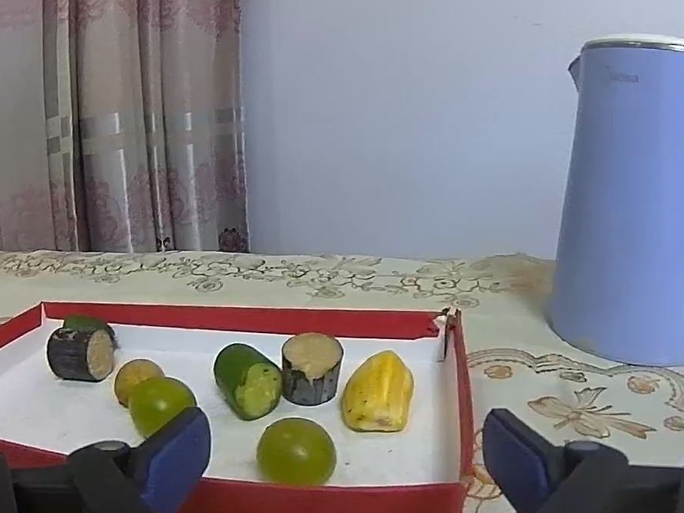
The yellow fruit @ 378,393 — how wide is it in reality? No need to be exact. 4 centimeters.
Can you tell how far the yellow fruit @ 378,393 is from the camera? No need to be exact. 29 centimeters.
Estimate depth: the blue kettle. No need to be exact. 35 centimeters.
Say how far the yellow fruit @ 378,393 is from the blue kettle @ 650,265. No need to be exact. 21 centimeters.
